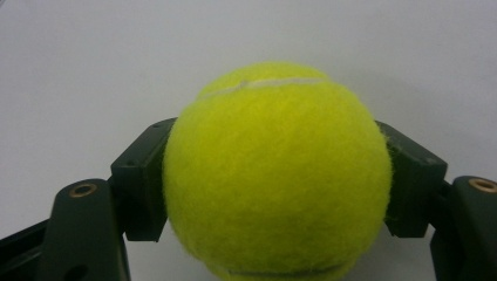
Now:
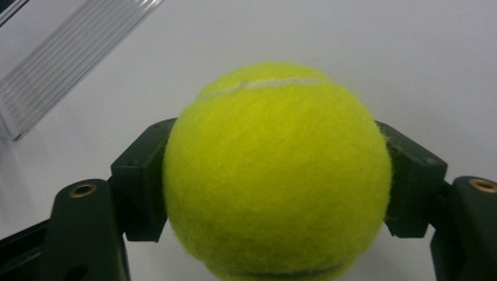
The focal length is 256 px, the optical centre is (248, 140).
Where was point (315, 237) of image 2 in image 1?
moved
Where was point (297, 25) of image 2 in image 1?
[126, 36]
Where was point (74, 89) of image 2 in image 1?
out of view
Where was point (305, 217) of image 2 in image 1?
moved
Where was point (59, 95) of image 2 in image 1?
out of view
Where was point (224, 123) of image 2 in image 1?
moved
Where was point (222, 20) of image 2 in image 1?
[49, 42]
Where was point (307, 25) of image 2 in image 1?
[137, 34]
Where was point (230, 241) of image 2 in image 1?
moved
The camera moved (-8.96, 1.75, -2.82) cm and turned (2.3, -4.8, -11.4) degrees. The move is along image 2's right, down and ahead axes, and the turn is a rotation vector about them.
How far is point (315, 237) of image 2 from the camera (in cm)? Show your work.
Same point in image 1: it moved, so can't triangulate
Depth ≈ 6.3 cm
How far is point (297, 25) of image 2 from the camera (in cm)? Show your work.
Same point in image 1: (126, 36)
Lens distortion: small
Corrected for the turn = (126, 36) rotated by (-2.3, 4.8, 11.4) degrees = (174, 32)
Shift in x = 174 - 297 = -123 px
Pixels from centre = 174 - 248 = -74 px
Depth = (focal length * move right - pixels from centre * move ahead) / shift = (256 * (-8.96) - (-74) * (-2.82)) / (-123) = (-2293.76 - 208.68) / (-123) = -2502.44 / (-123) = 20.3 cm
